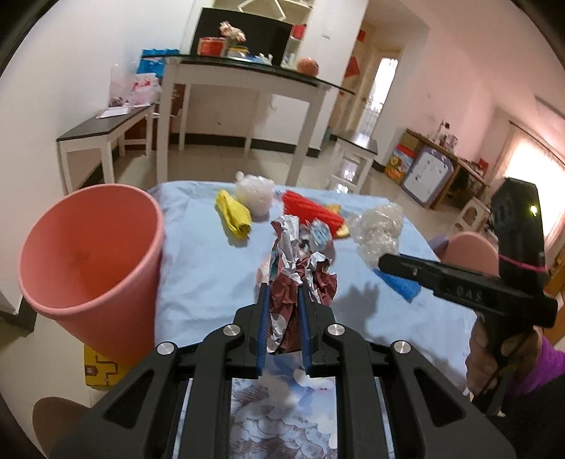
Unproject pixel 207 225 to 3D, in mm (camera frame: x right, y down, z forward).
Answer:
(-108, -10, 294)

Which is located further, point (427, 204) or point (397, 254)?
point (427, 204)

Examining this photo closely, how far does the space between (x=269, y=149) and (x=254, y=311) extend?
2.16 meters

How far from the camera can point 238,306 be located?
212 mm

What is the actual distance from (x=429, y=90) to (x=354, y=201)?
10.101ft

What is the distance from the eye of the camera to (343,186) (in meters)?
1.71

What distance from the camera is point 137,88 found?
1.08m

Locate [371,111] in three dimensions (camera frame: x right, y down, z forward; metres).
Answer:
(1.415, -1.939, 2.887)

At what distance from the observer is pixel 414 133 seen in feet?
7.32

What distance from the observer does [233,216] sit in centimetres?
29.1

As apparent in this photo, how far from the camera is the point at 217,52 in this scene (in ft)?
3.51

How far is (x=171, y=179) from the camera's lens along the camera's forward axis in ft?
4.16

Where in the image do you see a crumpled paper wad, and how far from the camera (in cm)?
[300, 268], 13.3 cm

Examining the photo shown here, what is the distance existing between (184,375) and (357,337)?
68mm

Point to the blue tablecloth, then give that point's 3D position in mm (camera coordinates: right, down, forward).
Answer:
[198,268], at (-97, 41, 232)

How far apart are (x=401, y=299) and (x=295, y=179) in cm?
84.0

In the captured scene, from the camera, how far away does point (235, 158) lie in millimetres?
1739

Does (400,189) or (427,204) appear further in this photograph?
(400,189)

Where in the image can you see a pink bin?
(88, 261)
